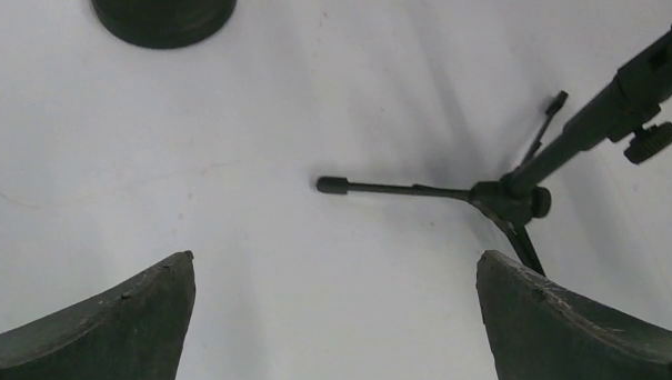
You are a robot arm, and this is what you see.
estimated depth of pixel [304, 142]: 34.9 centimetres
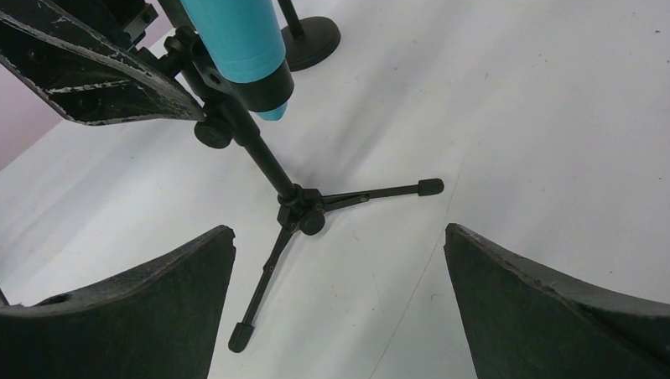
estimated depth of pixel [575, 318]: 6.6 centimetres
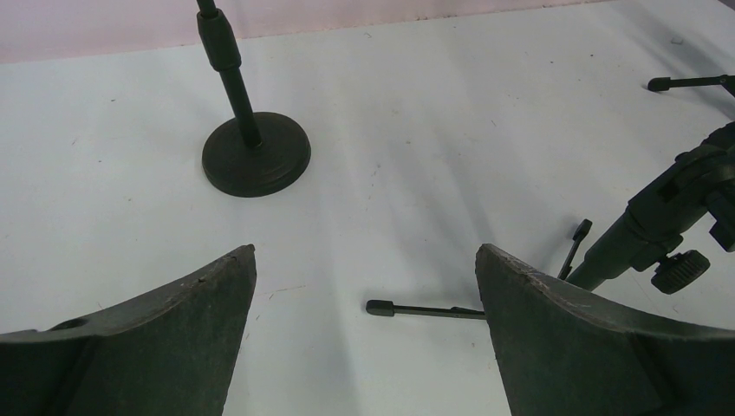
estimated depth of pixel [501, 30]: 54.4 centimetres
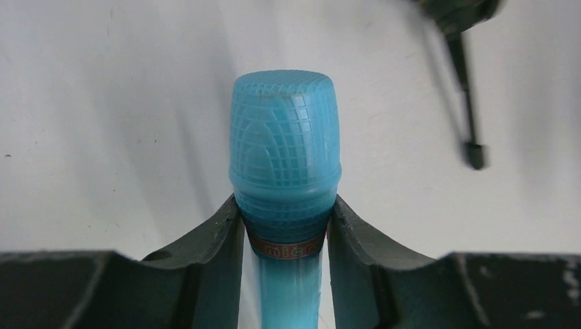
estimated depth of pixel [183, 42]: 19.6 centimetres
